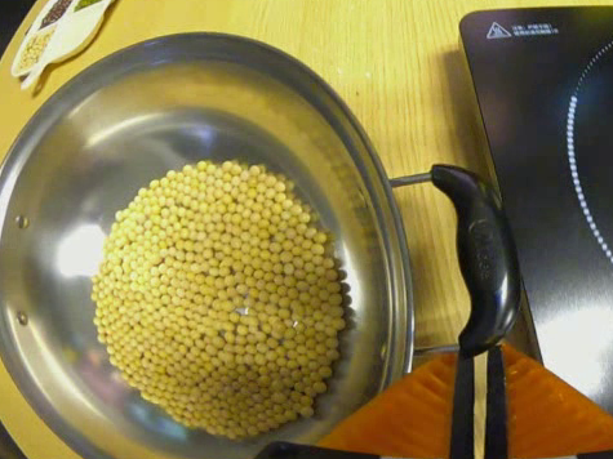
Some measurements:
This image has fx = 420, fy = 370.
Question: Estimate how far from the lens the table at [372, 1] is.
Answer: ~27.4 cm.

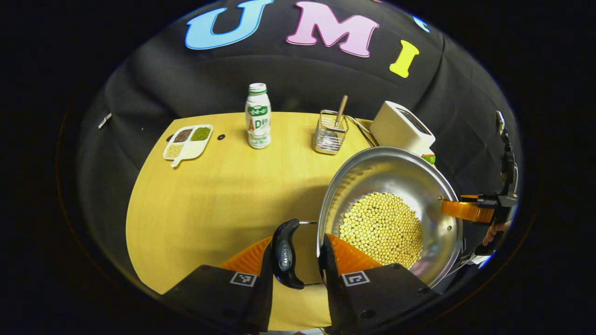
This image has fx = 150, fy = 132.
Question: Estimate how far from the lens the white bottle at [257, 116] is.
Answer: ~32.0 cm.

